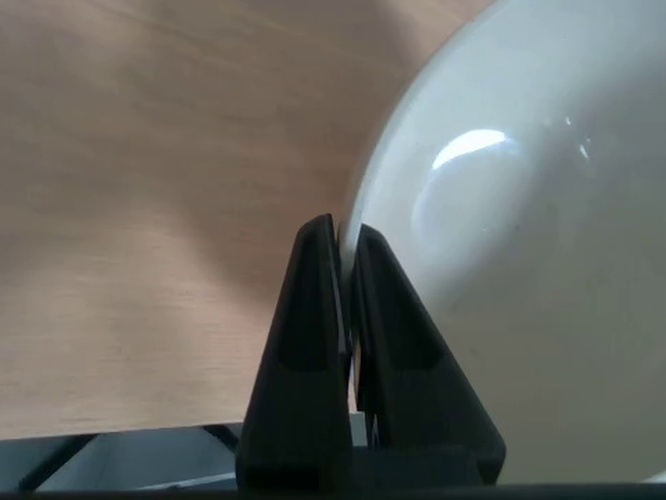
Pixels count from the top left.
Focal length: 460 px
Input: camera to point (14, 240) distance pls
Output: 4.7 inches
Input: Say the depth of point (132, 286).
Output: 5.3 inches
Input: Give the depth of point (22, 59) relative to the camera.
Output: 4.9 inches
Input: Next: point (135, 96) or point (15, 320), which is closer to the camera?
Output: point (15, 320)
Input: Point (143, 138) — depth?
Output: 5.6 inches
Input: How much is the distance from point (143, 138) to point (132, 286)?
Output: 1.9 inches
